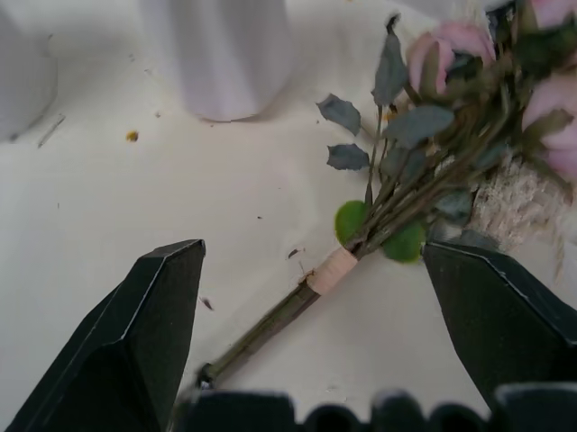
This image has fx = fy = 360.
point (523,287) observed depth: 6.7 cm
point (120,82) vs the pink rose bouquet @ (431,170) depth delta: 5.2 cm
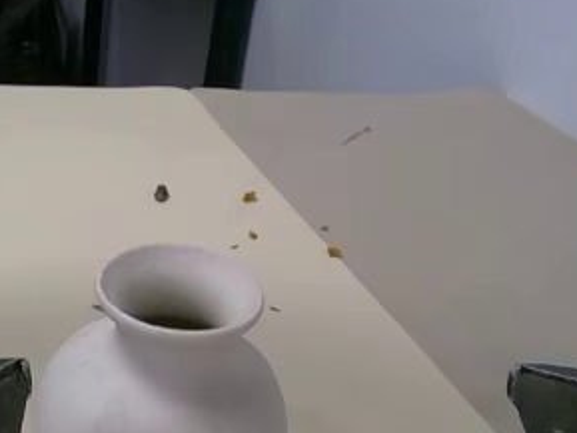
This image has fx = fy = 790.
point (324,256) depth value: 54.5 cm
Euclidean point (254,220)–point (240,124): 19.4 cm
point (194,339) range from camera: 19.9 cm
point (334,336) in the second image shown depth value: 46.2 cm
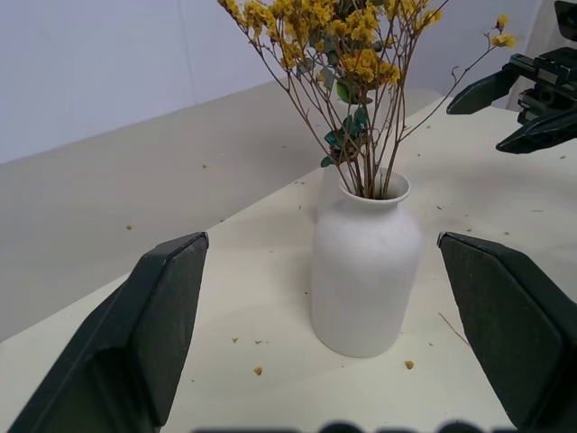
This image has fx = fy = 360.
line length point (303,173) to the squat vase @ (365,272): 30.9 cm
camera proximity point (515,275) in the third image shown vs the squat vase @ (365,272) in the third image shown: point (515,275) in the third image shown
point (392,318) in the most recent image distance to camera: 26.2 cm
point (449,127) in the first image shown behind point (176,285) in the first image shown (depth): 9.8 cm
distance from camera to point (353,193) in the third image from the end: 20.7 cm
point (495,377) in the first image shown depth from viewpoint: 7.2 cm
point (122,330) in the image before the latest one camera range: 20.4 cm
